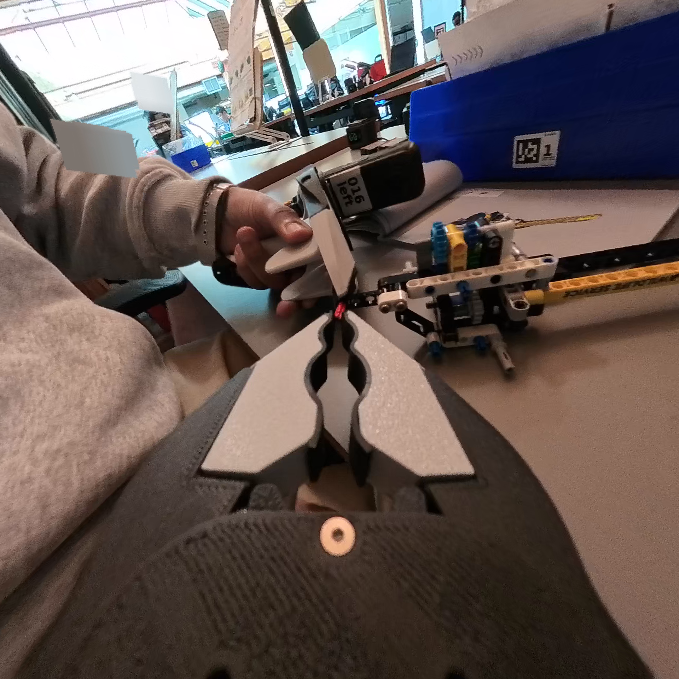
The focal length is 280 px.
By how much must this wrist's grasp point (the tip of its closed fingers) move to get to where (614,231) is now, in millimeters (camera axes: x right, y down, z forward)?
(191, -61, 45)

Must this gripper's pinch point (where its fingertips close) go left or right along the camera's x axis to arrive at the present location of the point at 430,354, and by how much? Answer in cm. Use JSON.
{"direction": "right", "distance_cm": 5.4}

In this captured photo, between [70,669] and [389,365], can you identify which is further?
[389,365]

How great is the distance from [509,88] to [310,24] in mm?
2883

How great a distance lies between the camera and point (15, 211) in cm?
26.1

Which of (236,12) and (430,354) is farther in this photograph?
(236,12)

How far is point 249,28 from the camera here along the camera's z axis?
0.998 m

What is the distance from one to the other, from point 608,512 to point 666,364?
77 millimetres

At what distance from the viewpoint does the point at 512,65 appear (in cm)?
25.0

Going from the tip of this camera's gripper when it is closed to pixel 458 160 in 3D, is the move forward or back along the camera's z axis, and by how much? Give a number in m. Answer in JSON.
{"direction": "forward", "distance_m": 0.188}

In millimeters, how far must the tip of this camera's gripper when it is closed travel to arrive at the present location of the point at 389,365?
63

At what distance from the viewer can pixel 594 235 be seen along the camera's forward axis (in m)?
0.200

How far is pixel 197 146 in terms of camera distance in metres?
1.707

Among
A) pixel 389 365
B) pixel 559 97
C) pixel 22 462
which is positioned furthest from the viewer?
pixel 559 97

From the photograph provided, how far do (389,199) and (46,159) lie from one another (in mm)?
331

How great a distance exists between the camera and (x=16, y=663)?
0.349 ft

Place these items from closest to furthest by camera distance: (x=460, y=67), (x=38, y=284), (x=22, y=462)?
(x=22, y=462), (x=38, y=284), (x=460, y=67)

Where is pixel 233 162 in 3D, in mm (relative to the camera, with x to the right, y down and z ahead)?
(-482, -801, 1292)

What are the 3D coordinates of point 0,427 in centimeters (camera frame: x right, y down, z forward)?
(-15.1, 3.9, 12.7)

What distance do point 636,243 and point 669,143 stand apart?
11.0 cm

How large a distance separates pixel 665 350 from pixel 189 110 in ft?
21.089

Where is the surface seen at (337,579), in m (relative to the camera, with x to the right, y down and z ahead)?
(0.000, 0.038, 0.045)

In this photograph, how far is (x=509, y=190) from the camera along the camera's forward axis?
293 millimetres

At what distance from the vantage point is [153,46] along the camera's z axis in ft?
14.572

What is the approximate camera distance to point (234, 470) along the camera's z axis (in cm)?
6.4

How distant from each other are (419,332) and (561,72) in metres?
0.258

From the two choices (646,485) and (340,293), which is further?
(340,293)
